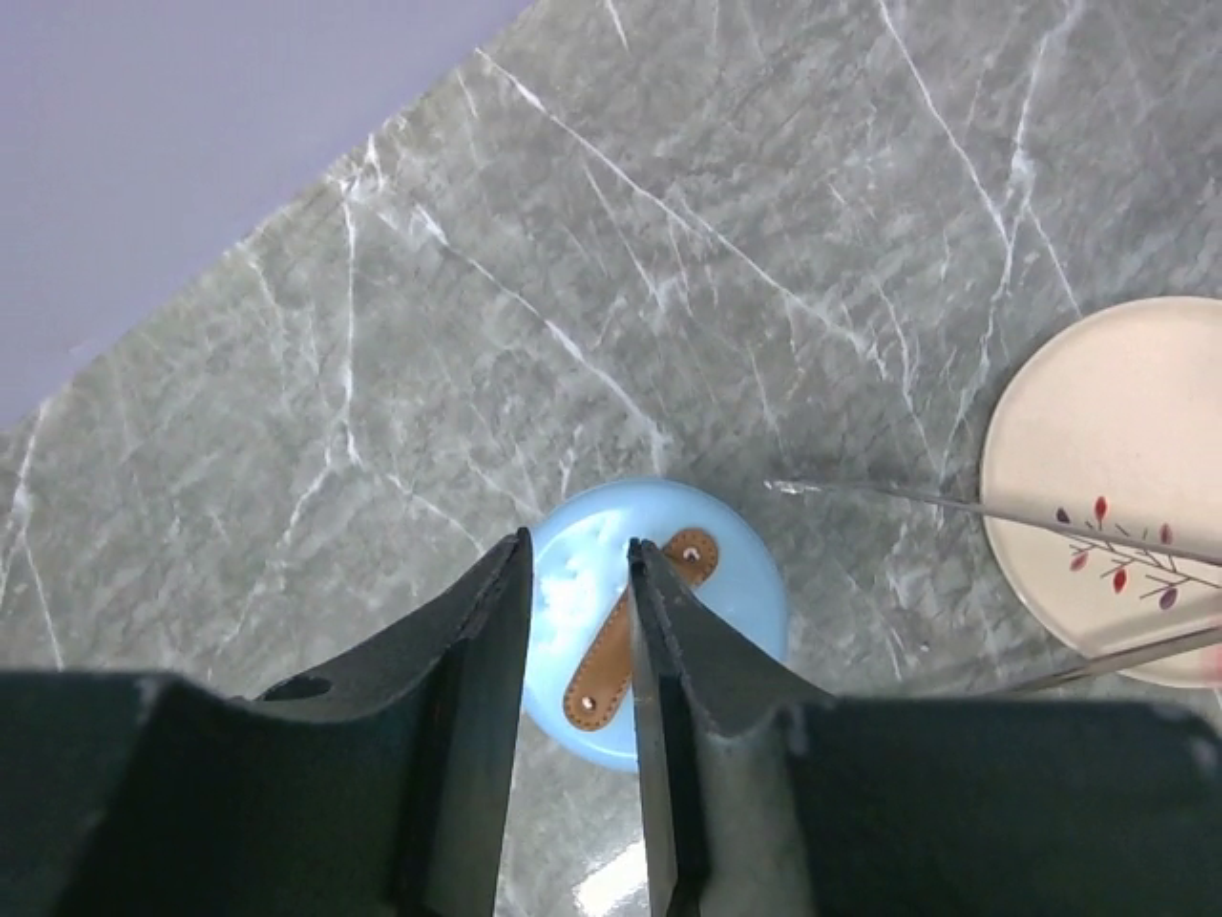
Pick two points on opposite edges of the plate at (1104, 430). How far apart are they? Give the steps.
Actual size ≈ 18.5 cm
Opposite edges: (1101, 314), (1101, 652)
Size in pixels = 652 - 314 = 338 px
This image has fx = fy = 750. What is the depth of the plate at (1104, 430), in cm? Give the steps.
Depth = focal length * actual size / size in pixels = 750 * 18.5 / 338 = 41.1 cm
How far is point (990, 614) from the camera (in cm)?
41.4
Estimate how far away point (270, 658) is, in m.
0.445
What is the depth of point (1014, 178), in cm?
43.1
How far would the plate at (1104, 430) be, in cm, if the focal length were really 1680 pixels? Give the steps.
Depth = focal length * actual size / size in pixels = 1680 * 18.5 / 338 = 92.0 cm
